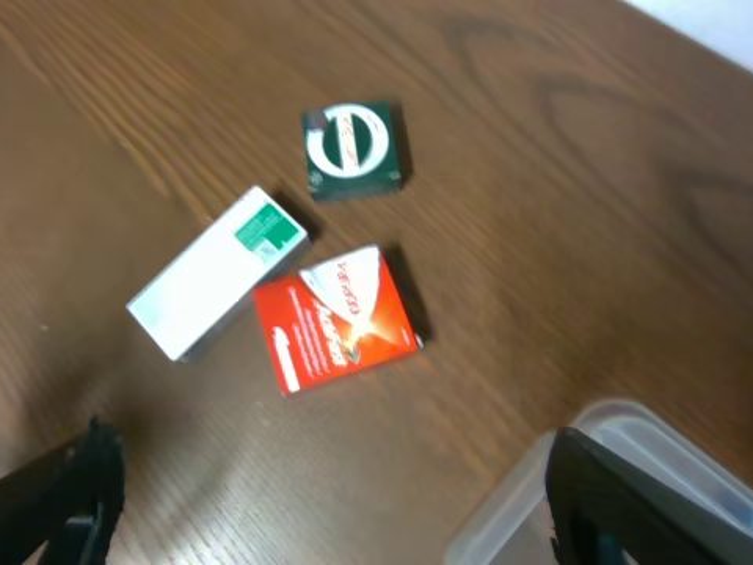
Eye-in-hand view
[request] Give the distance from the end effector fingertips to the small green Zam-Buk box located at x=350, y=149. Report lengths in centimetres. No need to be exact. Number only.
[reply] 28
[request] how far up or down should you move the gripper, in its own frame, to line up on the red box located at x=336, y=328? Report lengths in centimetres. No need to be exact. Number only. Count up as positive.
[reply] -8
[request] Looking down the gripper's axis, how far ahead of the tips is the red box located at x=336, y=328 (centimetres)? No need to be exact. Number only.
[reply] 20
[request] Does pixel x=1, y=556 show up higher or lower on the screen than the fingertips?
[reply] lower
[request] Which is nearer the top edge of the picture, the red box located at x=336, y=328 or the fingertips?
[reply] the red box located at x=336, y=328
